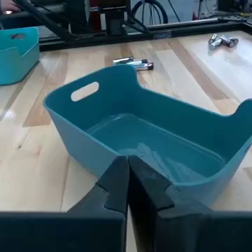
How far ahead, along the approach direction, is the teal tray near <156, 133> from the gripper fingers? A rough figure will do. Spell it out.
One hundred ninety-three millimetres
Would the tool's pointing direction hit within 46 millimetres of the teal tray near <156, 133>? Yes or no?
No
